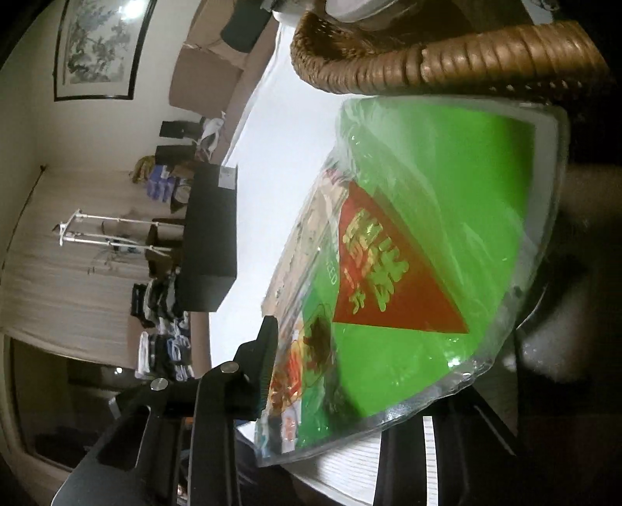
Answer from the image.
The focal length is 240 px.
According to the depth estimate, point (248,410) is 6 centimeters from the camera.
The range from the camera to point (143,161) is 182 centimeters.
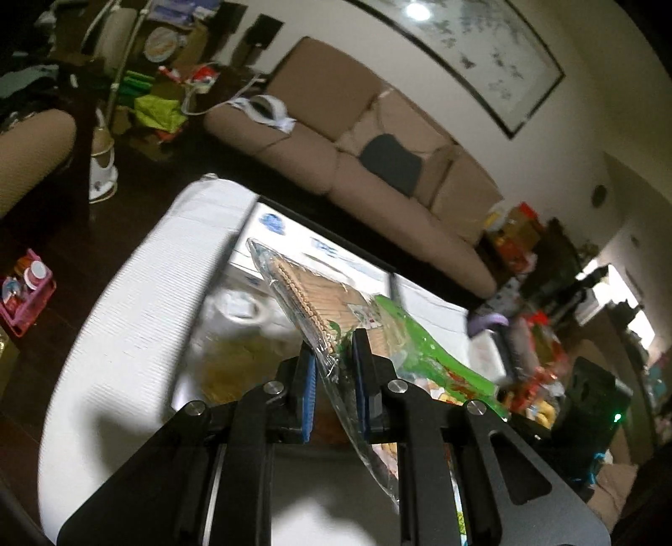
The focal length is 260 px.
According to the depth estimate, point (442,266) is 128 centimeters from the camera.
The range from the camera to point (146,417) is 19 centimeters.
